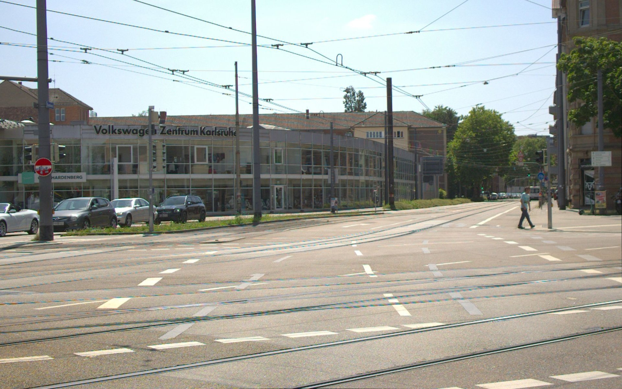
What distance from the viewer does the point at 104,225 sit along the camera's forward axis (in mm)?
42668

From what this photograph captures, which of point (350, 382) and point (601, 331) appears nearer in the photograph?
point (350, 382)

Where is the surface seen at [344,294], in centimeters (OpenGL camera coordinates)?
(50, -145, -1568)

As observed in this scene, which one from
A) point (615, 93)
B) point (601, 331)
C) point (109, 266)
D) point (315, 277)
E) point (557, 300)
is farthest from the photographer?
point (615, 93)

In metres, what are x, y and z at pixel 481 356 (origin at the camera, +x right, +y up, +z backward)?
(1.49, -1.42, -9.54)

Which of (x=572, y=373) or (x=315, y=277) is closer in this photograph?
(x=572, y=373)

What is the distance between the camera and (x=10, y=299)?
1552cm

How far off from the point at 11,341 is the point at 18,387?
2.64 m

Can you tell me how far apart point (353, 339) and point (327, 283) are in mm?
6915

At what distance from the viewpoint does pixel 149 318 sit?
1276 centimetres

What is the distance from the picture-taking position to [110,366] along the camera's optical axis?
9194 millimetres

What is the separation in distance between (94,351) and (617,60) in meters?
56.0

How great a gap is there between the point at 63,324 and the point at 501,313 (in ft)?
16.2

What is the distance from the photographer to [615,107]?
214ft

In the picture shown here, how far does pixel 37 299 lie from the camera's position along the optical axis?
1541 cm

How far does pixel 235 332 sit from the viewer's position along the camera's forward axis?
11.4m

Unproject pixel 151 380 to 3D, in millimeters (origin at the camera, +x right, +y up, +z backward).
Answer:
(-1197, -1434, -8439)

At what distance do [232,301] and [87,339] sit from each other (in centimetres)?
388

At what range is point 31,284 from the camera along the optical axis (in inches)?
716

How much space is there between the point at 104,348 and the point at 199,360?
128cm

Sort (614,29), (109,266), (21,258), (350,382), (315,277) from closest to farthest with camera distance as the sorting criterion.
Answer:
(350,382)
(315,277)
(109,266)
(21,258)
(614,29)

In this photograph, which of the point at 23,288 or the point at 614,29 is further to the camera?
the point at 614,29

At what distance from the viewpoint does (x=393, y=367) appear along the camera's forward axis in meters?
8.88
